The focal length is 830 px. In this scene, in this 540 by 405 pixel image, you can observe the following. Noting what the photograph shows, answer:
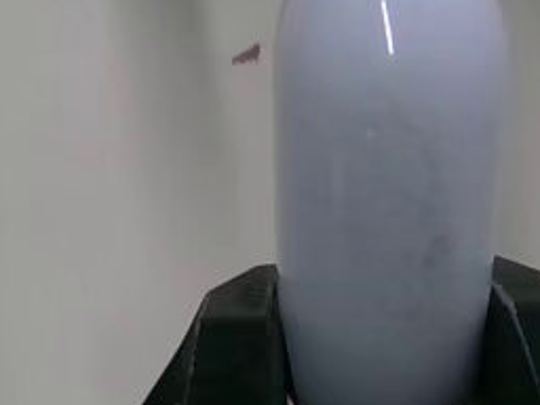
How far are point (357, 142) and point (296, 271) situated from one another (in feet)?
0.05

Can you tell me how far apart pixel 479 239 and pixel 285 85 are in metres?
0.02

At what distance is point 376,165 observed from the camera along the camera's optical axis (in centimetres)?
7.1

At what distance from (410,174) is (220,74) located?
9.9 centimetres

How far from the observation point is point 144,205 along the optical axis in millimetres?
161

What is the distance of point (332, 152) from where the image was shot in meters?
0.07

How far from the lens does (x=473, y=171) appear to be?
0.07m

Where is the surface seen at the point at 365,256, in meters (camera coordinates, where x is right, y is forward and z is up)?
(0.009, 0.073, -0.005)

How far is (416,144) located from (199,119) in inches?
3.85

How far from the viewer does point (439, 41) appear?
70mm

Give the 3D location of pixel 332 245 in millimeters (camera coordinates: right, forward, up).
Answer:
(6, 74, -4)

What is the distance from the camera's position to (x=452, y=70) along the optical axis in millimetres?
70

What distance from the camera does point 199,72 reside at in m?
0.17

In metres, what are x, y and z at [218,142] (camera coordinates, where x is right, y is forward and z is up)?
(-0.010, 0.164, 0.012)

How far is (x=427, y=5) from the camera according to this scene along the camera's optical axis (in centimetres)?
7.0

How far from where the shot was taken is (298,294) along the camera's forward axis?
78mm
